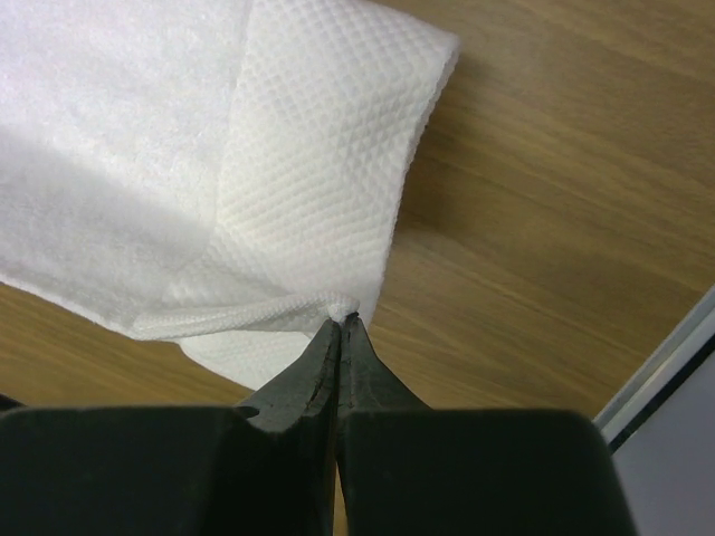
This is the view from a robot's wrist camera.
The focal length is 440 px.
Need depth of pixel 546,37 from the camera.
About 178 mm from the camera.

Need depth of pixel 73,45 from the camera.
About 207 mm from the camera.

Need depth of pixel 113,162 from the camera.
About 222 mm from the camera.

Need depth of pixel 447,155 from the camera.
About 202 mm from the camera.

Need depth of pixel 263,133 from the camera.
About 184 mm from the camera.

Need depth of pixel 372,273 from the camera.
About 177 mm from the camera.

